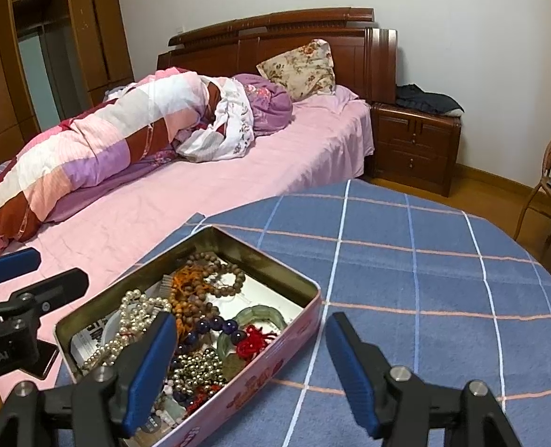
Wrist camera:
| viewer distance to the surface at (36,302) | 10.3 cm |
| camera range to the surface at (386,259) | 30.2 cm |
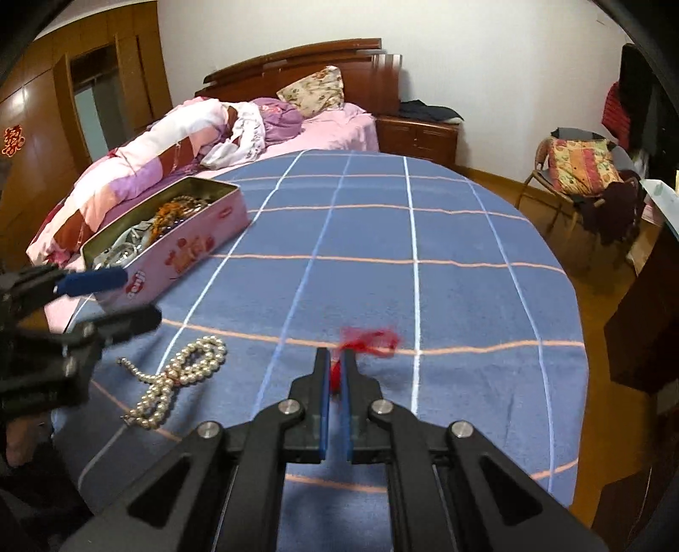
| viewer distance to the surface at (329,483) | 10.6 cm |
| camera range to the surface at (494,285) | 18.5 cm |
